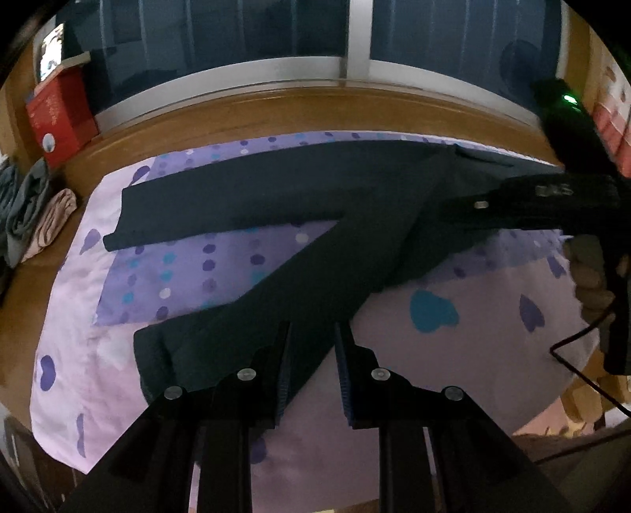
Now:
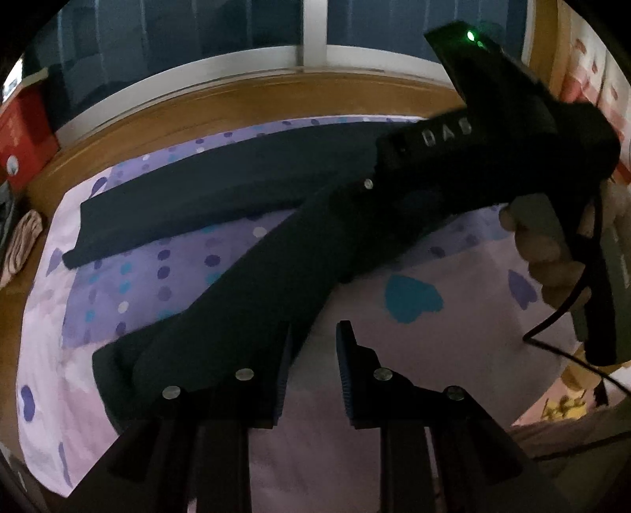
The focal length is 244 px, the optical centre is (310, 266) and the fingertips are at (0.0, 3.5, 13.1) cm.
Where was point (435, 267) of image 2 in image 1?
[456, 286]
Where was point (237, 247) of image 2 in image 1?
[281, 250]
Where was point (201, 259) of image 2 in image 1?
[246, 257]
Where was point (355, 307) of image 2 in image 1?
[383, 316]
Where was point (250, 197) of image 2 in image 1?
[293, 204]
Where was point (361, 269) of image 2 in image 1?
[391, 282]
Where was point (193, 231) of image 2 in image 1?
[239, 230]
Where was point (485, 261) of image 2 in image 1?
[500, 284]
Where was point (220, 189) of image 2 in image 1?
[266, 195]
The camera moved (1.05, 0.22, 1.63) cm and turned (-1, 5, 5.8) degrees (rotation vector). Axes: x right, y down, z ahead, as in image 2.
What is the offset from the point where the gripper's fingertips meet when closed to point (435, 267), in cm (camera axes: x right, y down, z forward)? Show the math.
Match in image 1: (456, 286)
Lens distortion: too large to triangulate
Depth: about 15.3 cm
Right of the camera: about 8.7 cm
Down from the camera: about 0.1 cm
Offset = (right, down, depth) - fingertips = (8.7, 0.1, 15.3) - (0.0, 3.5, 13.1) = (8.7, -3.4, 2.2) cm
Between the fingers? no
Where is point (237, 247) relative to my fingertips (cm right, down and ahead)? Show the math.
Match in image 1: (281, 250)
Lens distortion: too large to triangulate
Depth: about 17.2 cm
Right of the camera: about -5.3 cm
Down from the camera: about -1.3 cm
Offset = (right, down, depth) - fingertips = (-5.3, -1.3, 17.2) - (0.0, 3.5, 13.1) = (-5.3, -4.8, 4.1) cm
Between the fingers? no
